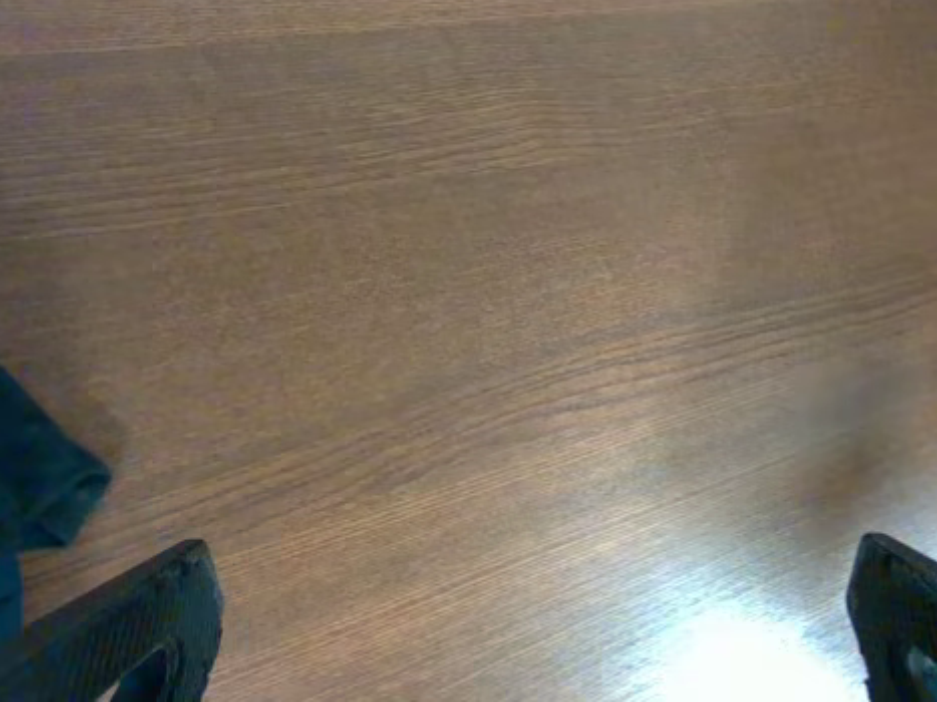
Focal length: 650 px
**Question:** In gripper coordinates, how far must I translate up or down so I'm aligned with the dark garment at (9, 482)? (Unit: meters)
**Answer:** Down 0.104 m

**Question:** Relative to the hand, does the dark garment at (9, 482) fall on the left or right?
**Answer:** Left

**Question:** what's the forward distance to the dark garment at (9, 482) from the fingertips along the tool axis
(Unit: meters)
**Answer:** Approx. 0.151 m

